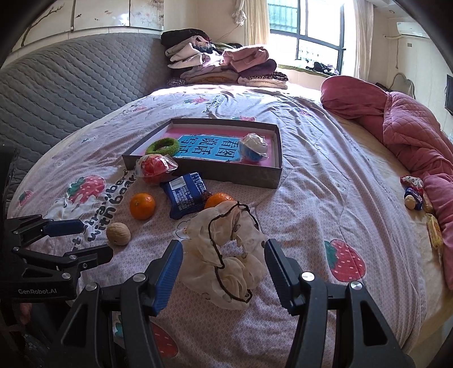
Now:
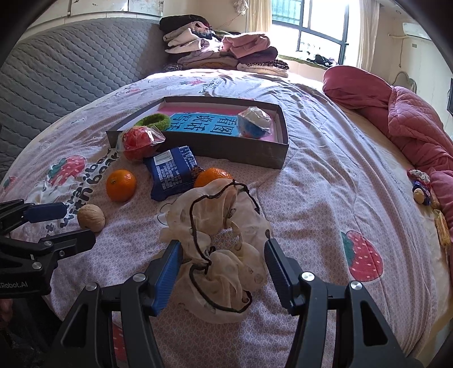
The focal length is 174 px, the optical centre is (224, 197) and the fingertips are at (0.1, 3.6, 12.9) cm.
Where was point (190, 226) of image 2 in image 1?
[209, 239]
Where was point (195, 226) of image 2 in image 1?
[212, 238]
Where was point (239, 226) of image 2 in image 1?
[242, 238]
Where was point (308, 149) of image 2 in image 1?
[302, 167]
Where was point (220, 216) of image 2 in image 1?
[228, 230]
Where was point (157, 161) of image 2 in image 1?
[173, 186]
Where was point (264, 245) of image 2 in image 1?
[263, 250]
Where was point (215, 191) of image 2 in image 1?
[224, 210]
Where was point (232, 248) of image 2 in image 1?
[238, 255]
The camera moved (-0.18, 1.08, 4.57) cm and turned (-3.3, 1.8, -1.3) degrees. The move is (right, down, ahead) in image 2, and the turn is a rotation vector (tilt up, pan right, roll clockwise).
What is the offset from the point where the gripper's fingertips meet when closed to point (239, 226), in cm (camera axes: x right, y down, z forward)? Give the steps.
In image 1: (242, 238)
Lens distortion: small
Corrected for the turn = (242, 238) rotated by (3.3, -1.8, 1.3) degrees = (236, 228)
Disparity in x = 236 - 239 = -3 px, too small to triangulate
Depth ≈ 12.5 cm
Right of the camera = (x - centre x) · depth / focal length = (239 - 224) · 12.5 / 174 = 1.1 cm
Down from the camera = (y - centre y) · depth / focal length = (226 - 197) · 12.5 / 174 = 2.1 cm
From the fingertips = (right, down, depth) - fingertips = (1.1, 2.1, 12.5) - (0.1, 3.6, 12.9) = (1.0, -1.5, -0.4) cm
Would the fingertips close on that exact spot? maybe
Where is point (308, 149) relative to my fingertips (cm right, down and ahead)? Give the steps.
In image 1: (302, 167)
Lens distortion: too large to triangulate
Depth ≈ 26.1 cm
Right of the camera ≈ 14.1 cm
Down from the camera ≈ -8.3 cm
From the fingertips = (right, down, depth) - fingertips = (14.1, -8.3, 26.1) - (0.1, 3.6, 12.9) = (14.0, -11.9, 13.2) cm
Would the fingertips close on that exact spot? no
